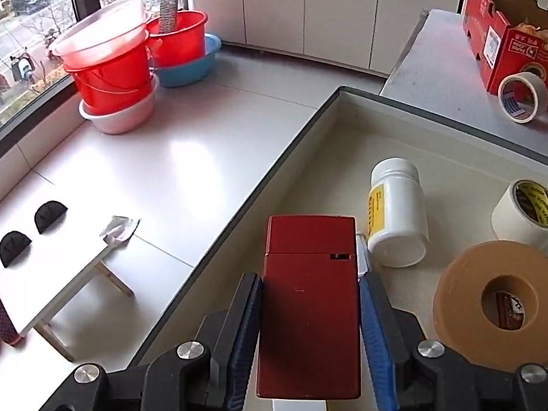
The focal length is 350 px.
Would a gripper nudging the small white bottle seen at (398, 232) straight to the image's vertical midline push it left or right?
left

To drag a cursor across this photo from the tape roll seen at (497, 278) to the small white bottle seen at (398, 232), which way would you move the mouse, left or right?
left

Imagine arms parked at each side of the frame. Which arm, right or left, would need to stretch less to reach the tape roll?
right

